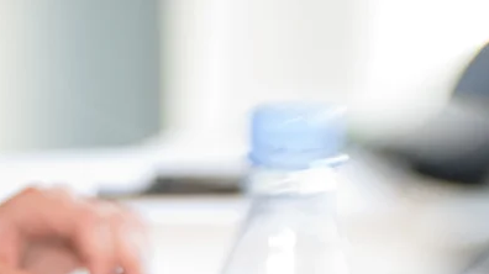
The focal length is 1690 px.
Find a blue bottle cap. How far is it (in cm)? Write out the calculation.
Location: (296, 136)
Edge pixels: (250, 138), (345, 131)
Size in the image = sqrt((345 - 250)**2 + (138 - 131)**2) = 95 px
Actual size ~ 3.1 cm
Distance from the camera = focal length * actual size / size in the image = 1690 * 3.1 / 95 = 55.1 cm
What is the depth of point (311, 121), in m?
0.55
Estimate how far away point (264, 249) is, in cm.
63.1
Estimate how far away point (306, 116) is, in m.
0.55
